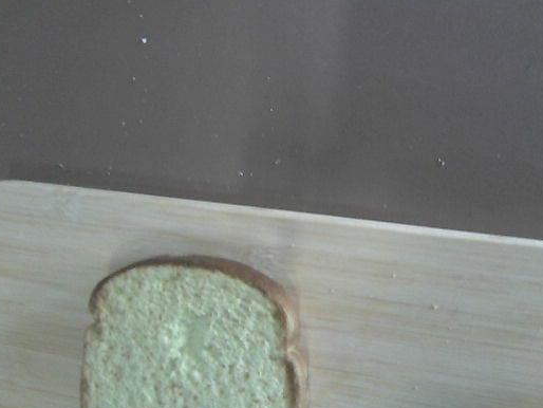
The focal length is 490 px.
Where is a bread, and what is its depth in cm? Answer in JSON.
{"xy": [192, 334], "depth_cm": 24.0}
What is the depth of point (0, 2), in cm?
28.8
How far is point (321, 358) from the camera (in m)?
0.246
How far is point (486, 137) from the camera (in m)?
0.245
